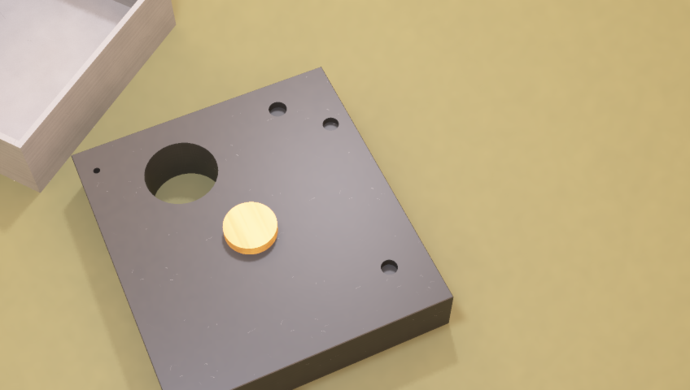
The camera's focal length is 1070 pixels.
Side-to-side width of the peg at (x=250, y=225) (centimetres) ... 3.7 centimetres
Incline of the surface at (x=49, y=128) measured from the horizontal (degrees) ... 90 degrees
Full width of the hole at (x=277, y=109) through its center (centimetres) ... 1.4 centimetres
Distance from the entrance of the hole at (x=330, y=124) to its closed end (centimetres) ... 0.6 centimetres
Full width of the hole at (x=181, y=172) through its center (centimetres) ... 5.3 centimetres
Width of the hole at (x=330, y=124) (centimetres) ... 1.2 centimetres
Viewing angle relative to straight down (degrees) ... 33 degrees
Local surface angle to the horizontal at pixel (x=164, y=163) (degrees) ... 90 degrees
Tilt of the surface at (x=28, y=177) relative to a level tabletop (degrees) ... 90 degrees
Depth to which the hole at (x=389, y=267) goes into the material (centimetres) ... 0.7 centimetres
